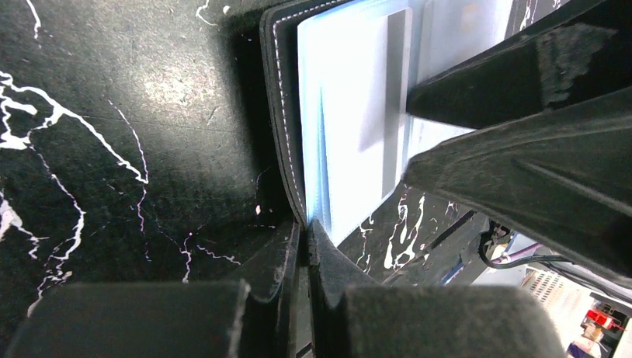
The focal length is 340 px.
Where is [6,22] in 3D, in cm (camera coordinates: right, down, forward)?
(-6.4, -3.2, 6.8)

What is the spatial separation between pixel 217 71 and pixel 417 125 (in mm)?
107

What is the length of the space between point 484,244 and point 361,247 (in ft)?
0.80

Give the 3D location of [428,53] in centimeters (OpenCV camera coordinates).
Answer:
(5.1, -5.7, 15.4)

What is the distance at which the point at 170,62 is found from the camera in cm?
9.2

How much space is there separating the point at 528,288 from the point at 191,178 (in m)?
0.85

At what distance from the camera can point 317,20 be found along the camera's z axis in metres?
0.10

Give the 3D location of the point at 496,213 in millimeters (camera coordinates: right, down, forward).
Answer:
(63, 12, 118)

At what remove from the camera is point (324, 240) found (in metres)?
0.11

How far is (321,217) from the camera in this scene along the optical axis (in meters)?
0.14

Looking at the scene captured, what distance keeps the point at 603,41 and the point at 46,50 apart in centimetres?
17.9

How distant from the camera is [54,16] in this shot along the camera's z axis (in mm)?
72

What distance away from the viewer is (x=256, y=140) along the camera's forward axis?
0.12m

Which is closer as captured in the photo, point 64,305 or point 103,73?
point 64,305

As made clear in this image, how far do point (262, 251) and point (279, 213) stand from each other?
0.140ft

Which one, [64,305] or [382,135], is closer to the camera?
[64,305]

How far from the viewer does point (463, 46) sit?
17.1 centimetres

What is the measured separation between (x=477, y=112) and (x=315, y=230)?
0.10m

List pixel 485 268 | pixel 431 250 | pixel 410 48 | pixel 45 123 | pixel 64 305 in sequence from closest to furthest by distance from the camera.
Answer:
1. pixel 64 305
2. pixel 45 123
3. pixel 410 48
4. pixel 431 250
5. pixel 485 268

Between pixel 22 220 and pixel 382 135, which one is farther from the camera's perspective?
pixel 382 135

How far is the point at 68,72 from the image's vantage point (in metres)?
0.08

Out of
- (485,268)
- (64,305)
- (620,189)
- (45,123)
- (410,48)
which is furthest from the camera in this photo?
(485,268)

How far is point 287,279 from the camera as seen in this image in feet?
0.27
